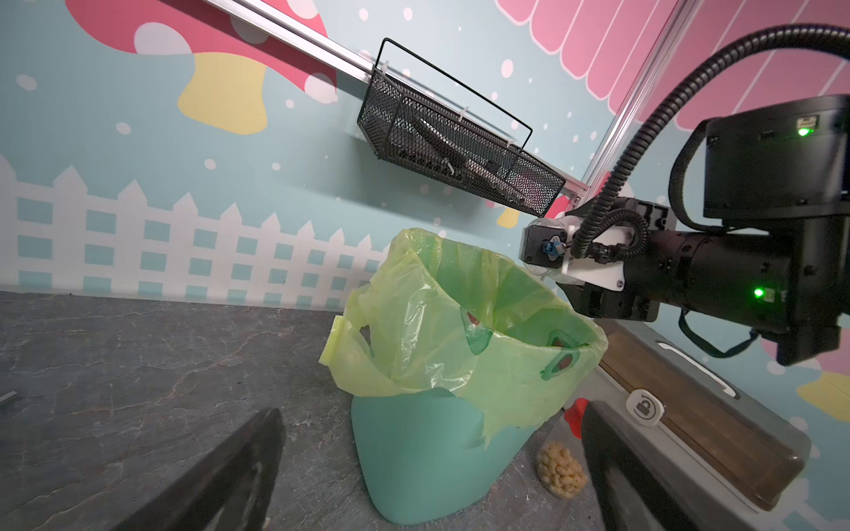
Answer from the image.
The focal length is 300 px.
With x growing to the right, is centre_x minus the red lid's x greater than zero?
no
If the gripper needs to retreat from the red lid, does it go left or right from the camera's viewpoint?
left
